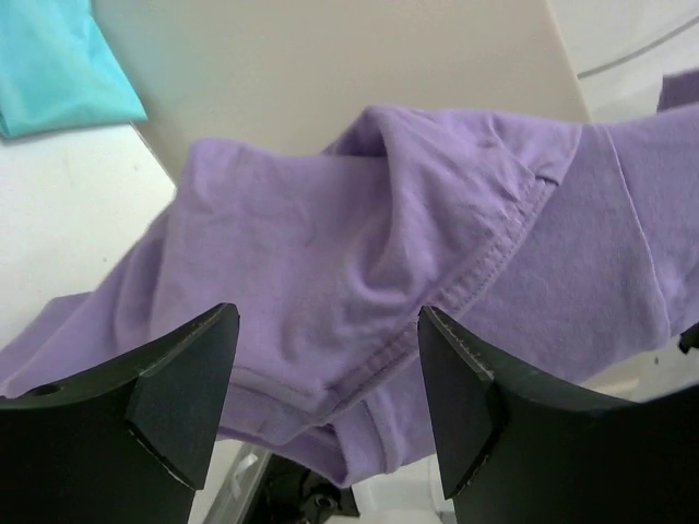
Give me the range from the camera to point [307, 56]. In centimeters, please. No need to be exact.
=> Close to 57cm.
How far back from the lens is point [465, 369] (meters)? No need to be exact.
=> Depth: 0.09m.
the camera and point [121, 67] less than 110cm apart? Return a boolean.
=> true
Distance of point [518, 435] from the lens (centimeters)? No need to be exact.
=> Approximately 6cm.
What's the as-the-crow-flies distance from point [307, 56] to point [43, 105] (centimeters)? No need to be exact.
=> I'd say 32cm.
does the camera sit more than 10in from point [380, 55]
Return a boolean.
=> true
